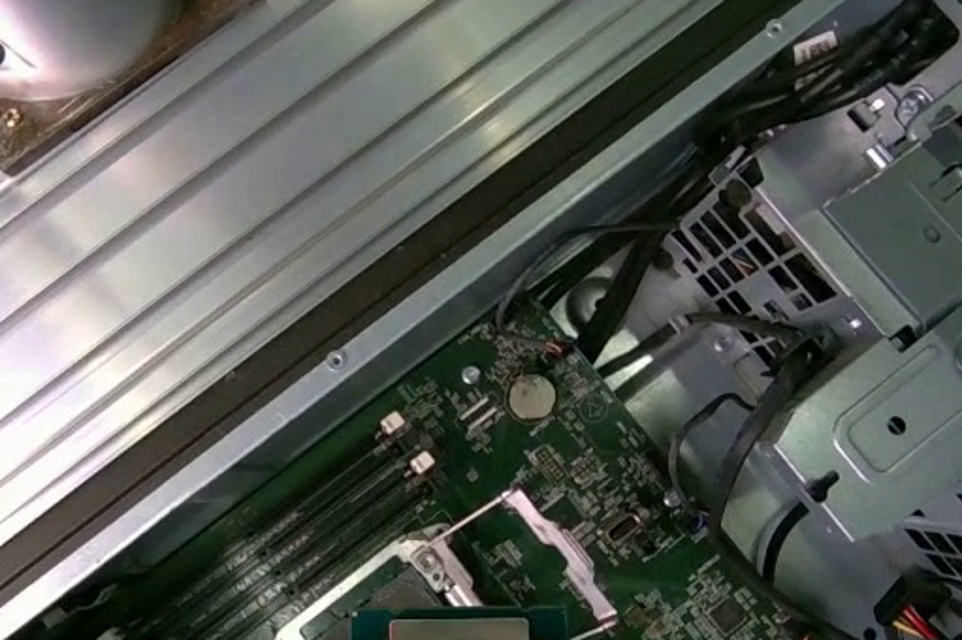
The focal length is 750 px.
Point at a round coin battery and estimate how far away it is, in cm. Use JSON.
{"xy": [531, 398], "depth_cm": 31.9}
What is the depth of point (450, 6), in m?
0.376
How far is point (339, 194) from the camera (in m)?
0.371
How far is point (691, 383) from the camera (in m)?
0.337
